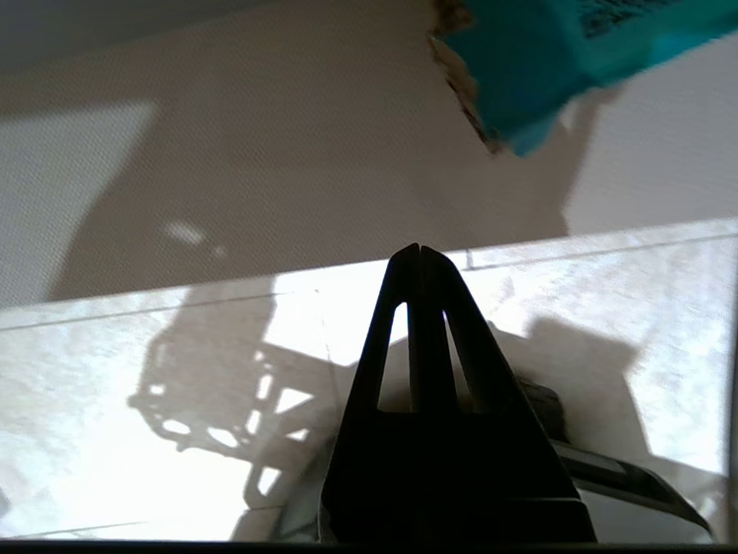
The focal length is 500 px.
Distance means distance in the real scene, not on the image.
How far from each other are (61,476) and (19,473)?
0.215 feet

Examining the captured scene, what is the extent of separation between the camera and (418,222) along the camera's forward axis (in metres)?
0.195

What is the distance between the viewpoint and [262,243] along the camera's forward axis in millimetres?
196

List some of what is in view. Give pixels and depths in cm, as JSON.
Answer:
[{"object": "small teal paper scrap", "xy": [553, 53], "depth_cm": 15.9}]

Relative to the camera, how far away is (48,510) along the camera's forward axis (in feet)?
2.599

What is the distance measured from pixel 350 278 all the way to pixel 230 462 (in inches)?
13.91

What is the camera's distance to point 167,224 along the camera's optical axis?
0.632 ft

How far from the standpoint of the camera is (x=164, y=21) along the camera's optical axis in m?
0.168

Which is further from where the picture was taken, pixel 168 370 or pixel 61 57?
pixel 168 370

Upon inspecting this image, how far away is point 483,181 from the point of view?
0.190 metres

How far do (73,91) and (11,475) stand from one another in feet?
2.752

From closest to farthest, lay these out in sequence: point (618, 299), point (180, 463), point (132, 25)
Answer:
point (132, 25) → point (618, 299) → point (180, 463)

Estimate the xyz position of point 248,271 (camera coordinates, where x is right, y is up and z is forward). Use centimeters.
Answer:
(-4.8, 0.2, 19.9)

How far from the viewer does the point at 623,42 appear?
0.544 feet

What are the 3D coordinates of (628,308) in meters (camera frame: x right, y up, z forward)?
(0.356, -0.044, 0.673)

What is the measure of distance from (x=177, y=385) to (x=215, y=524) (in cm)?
25.6

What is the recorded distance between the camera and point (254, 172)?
0.610 feet
